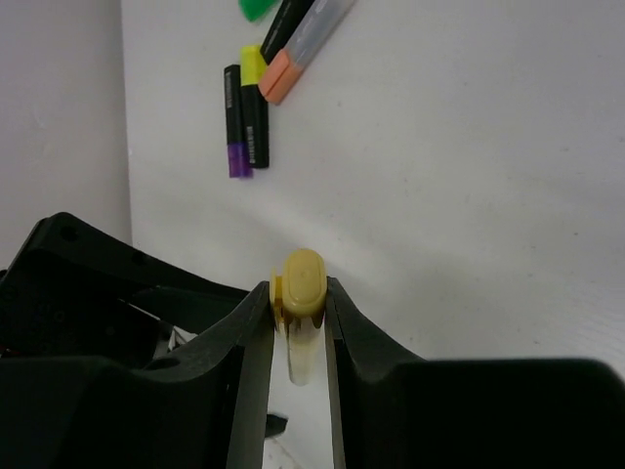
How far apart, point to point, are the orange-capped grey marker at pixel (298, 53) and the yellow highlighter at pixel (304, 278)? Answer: Roughly 222 mm.
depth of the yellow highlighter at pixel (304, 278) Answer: The camera is 125 mm from the yellow highlighter at pixel (304, 278).
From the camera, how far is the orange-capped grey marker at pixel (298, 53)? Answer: It's roughly 287 mm from the lens.
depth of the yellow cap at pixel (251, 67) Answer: Its depth is about 331 mm.
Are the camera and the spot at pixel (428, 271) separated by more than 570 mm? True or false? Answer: false
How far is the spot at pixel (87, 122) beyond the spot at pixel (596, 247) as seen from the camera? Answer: Roughly 420 mm farther from the camera.
